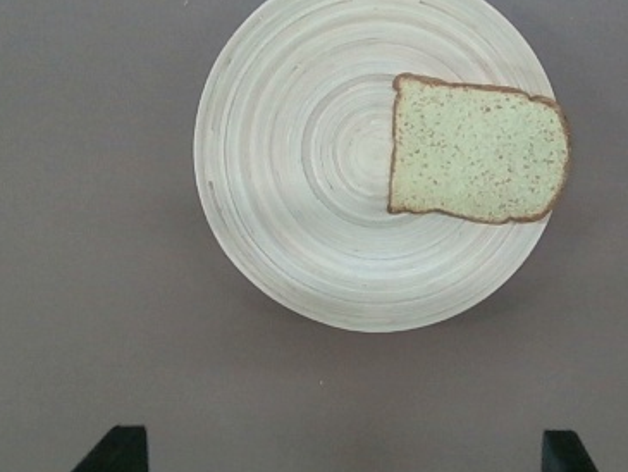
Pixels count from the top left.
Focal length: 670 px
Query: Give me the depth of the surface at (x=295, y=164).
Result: 22.6 inches
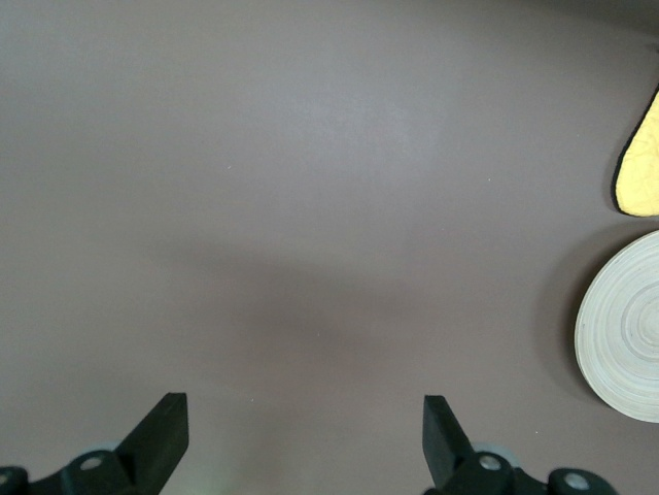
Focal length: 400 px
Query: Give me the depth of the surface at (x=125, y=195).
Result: 22.7 inches
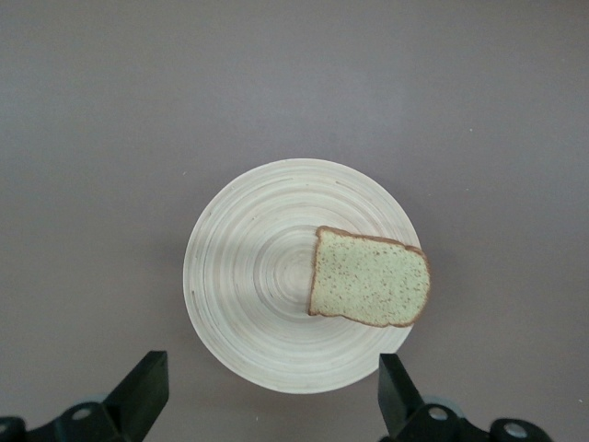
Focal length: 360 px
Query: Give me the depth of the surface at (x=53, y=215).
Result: 18.5 inches
